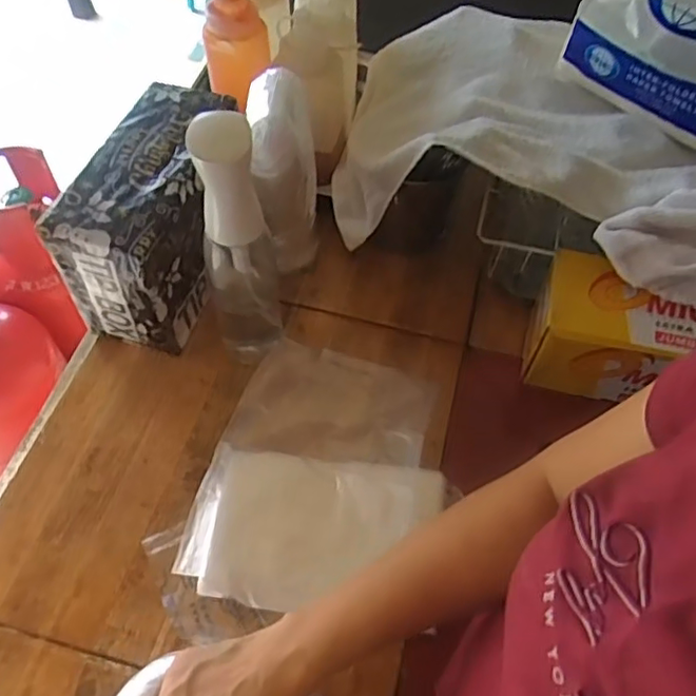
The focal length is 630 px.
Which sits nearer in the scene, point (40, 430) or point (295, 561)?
point (295, 561)

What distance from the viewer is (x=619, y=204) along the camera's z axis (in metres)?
0.635

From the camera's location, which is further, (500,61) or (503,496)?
(500,61)

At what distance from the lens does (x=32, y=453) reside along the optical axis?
0.629 metres

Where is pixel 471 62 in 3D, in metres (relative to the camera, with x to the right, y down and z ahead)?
(0.150, -0.346, 0.765)

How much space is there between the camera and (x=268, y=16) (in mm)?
745

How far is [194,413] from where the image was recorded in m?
0.660

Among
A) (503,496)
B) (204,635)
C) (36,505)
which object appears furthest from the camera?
(36,505)

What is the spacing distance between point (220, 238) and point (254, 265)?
0.129 m

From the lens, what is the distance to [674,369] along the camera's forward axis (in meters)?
0.336

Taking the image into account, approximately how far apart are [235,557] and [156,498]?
10.8cm

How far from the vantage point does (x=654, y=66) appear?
644 millimetres

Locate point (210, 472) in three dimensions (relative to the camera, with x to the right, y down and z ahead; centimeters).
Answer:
(-13.3, 12.0, 60.8)

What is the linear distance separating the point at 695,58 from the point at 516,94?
0.191 meters

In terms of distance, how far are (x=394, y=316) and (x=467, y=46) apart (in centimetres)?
34.6

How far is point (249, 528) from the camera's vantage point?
57.1 centimetres

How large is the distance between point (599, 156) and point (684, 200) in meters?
0.107

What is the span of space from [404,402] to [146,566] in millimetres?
300

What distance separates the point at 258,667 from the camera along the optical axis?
0.397 metres

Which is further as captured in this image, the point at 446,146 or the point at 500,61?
the point at 500,61

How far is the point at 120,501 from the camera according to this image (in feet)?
1.988

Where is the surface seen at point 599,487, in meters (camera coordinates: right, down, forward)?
(0.119, 0.066, 0.298)

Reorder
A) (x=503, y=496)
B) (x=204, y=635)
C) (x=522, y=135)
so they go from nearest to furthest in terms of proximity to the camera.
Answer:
1. (x=503, y=496)
2. (x=204, y=635)
3. (x=522, y=135)
